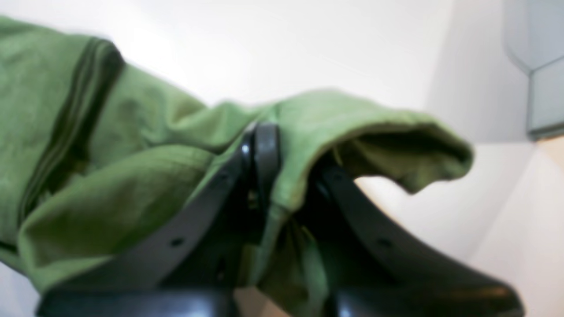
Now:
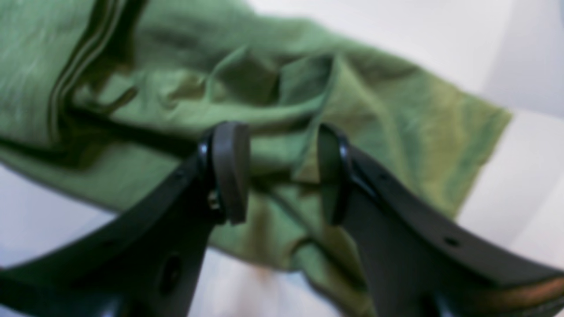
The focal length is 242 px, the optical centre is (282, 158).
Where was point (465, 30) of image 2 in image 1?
[392, 90]
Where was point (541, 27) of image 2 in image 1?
[456, 77]
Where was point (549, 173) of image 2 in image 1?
[486, 197]
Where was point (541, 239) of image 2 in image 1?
[492, 256]
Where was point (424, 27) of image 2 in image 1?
[359, 94]
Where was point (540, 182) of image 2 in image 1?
[480, 205]
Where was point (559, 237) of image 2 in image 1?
[507, 252]
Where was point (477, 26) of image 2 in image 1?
[402, 85]
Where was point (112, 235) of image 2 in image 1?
on the gripper
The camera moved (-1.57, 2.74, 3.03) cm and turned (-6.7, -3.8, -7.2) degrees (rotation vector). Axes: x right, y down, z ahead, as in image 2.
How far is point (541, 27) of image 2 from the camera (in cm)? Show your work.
Same point in image 1: (456, 77)
Lens distortion: too large to triangulate
Depth ~ 23.3 cm
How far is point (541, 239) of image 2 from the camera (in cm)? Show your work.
Same point in image 1: (492, 256)
Lens distortion: too large to triangulate
Depth ~ 22.3 cm
